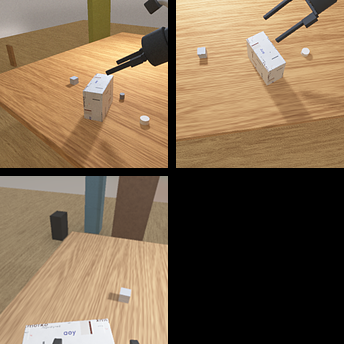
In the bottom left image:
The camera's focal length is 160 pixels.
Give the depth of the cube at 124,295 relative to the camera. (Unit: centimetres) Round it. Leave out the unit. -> 39
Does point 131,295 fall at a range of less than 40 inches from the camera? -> Yes
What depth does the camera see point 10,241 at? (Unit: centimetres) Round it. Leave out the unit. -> 222
